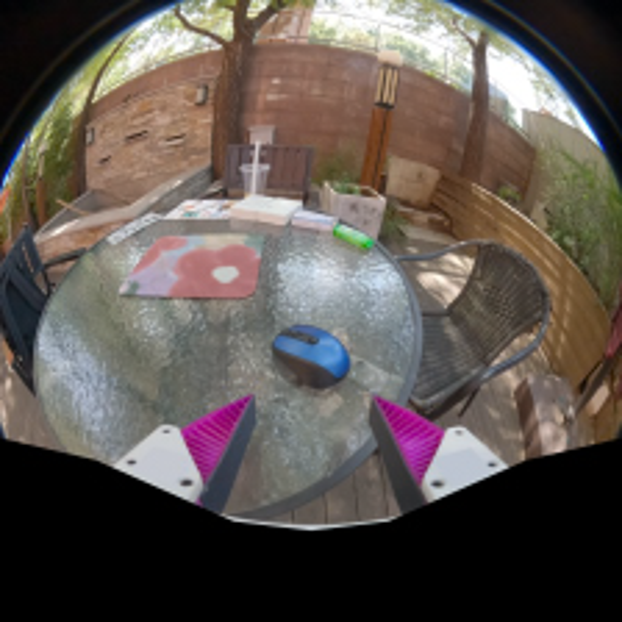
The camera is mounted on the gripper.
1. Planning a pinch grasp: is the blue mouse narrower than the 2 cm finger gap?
No.
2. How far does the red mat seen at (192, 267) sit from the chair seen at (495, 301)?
95.9 cm.
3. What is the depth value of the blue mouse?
25.5 cm.
